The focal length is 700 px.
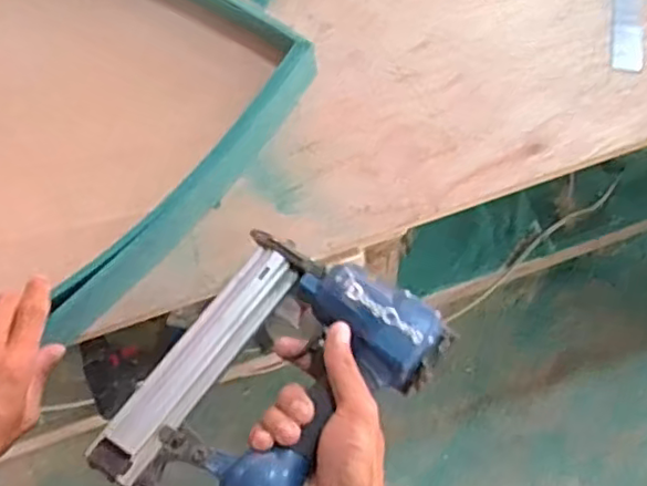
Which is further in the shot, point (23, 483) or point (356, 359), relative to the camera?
point (23, 483)

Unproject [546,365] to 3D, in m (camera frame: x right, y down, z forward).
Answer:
(0.434, 0.238, 1.324)

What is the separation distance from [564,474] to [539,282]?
0.368 m

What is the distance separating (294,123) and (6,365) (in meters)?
0.306

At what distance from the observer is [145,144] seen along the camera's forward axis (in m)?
0.641

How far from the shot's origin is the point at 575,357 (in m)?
1.331

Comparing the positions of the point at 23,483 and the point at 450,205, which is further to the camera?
the point at 23,483

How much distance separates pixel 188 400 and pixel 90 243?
0.184 m

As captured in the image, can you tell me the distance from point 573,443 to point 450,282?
412mm

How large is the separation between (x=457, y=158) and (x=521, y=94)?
0.089m

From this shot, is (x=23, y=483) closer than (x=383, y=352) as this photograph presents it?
No

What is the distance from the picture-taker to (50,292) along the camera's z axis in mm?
555

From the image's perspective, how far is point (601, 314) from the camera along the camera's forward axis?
1.368m

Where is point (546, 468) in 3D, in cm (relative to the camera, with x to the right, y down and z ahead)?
(41.7, 42.1, 126.8)

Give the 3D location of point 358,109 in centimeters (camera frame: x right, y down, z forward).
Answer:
(3.3, -12.2, 64.4)

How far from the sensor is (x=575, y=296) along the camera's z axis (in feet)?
4.522

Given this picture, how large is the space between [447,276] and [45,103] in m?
0.716

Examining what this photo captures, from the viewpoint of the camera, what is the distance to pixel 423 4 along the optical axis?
26.49 inches

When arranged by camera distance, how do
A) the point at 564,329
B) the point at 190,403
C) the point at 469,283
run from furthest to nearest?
the point at 564,329 → the point at 469,283 → the point at 190,403

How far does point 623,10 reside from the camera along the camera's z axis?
65.8 centimetres

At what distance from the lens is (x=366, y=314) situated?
1.660 ft

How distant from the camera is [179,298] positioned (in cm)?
61.4

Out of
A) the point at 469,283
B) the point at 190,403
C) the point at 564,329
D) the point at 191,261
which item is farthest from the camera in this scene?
the point at 564,329
